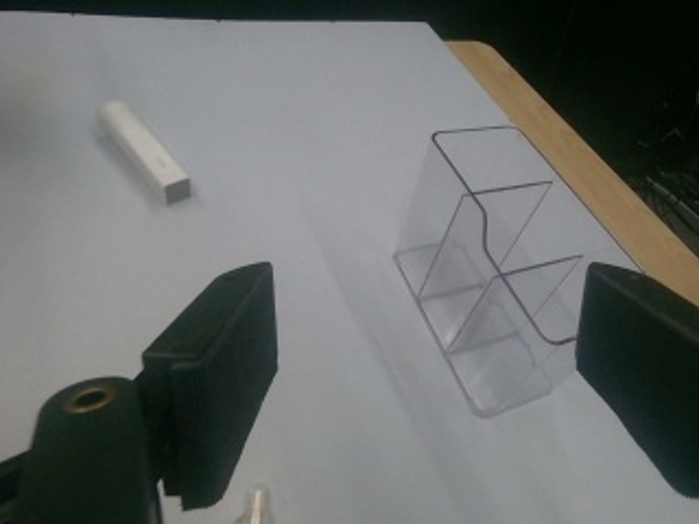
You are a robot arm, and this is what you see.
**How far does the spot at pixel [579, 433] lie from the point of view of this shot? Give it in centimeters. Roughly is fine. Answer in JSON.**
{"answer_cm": 27}

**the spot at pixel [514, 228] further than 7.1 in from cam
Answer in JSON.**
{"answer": true}

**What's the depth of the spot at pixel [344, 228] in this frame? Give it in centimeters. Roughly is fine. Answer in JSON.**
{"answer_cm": 34}

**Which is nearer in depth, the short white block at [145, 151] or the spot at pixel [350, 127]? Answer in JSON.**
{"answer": "short white block at [145, 151]"}

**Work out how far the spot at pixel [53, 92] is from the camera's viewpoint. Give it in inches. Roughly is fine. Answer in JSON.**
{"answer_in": 15}

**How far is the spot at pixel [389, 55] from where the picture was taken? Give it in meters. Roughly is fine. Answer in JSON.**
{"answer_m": 0.51}

